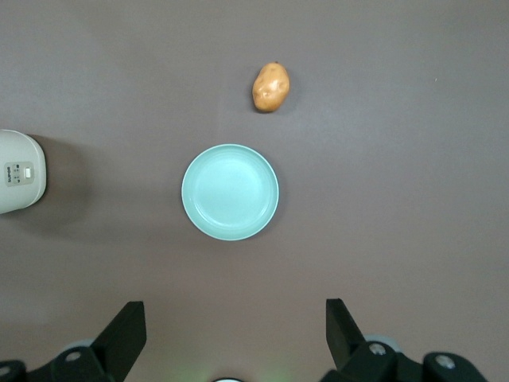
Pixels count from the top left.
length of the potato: 3.6in
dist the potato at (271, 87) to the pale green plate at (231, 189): 8.5in
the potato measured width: 2.5in
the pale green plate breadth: 7.8in
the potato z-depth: 22.4in
